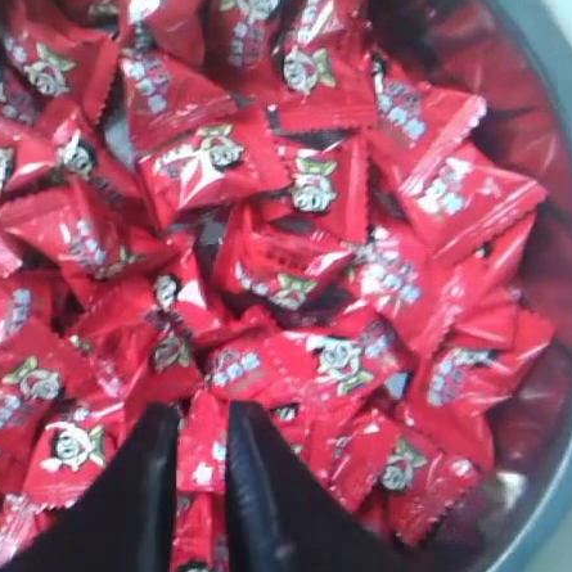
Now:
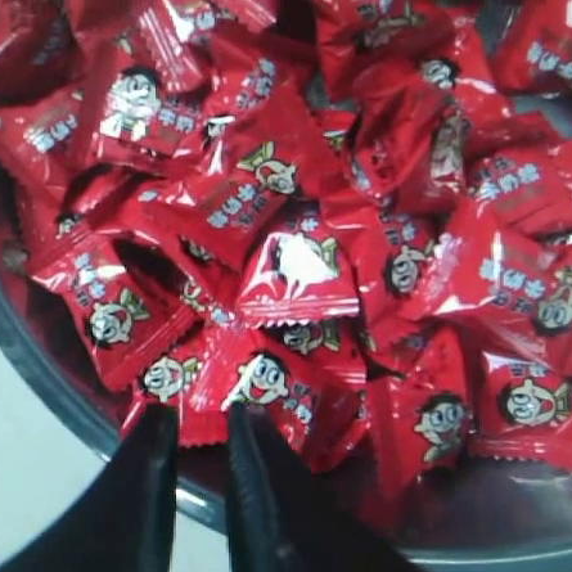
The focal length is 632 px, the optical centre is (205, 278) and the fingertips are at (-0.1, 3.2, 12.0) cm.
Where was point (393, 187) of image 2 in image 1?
[130, 393]
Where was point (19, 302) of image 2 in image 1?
out of view
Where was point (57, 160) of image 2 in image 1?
out of view
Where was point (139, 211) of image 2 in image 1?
out of view
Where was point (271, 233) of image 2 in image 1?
[49, 424]
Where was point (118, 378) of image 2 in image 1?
out of view
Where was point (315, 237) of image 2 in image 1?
[85, 426]
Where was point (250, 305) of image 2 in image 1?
[36, 488]
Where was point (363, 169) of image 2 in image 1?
[113, 371]
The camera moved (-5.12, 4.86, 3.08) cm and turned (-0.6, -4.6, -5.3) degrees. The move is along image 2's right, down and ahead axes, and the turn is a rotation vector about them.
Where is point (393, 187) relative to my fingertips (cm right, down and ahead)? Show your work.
In image 1: (130, 393)
Lens distortion: small
Corrected for the turn = (130, 393) rotated by (0.6, 4.6, 5.3) degrees = (171, 380)
Parallax in x = 171 - 393 = -222 px
Pixels from centre = 171 - 205 = -34 px
Depth = (focal length * move right - pixels from centre * move ahead) / parallax = (632 * (-5.12) - (-34) * 3.08) / (-222) = (-3235.84 - (-104.72)) / (-222) = -3131.12 / (-222) = 14.1 cm
Right of the camera = (x - centre x) * depth / focal length = (393 - 205) * 14.1 / 632 = 4.2 cm
Down from the camera = (y - centre y) * depth / focal length = (187 - 278) * 14.1 / 632 = -2.0 cm
Offset = (right, down, depth) - fingertips = (4.2, -2.0, 14.1) - (-0.1, 3.2, 12.0) = (4.3, -5.2, 2.1) cm
Is that point where the fingertips would close? no
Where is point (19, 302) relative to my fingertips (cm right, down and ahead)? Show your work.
In image 1: out of view, so can't triangulate
Depth ≈ 16.4 cm
Right of the camera = (x - centre x) * depth / focal length = (19 - 205) * 16.4 / 632 = -4.8 cm
Down from the camera = (y - centre y) * depth / focal length = (302 - 278) * 16.4 / 632 = 0.6 cm
Offset = (right, down, depth) - fingertips = (-4.8, 0.6, 16.4) - (-0.1, 3.2, 12.0) = (-4.7, -2.6, 4.4) cm
Is that point where the fingertips would close? no
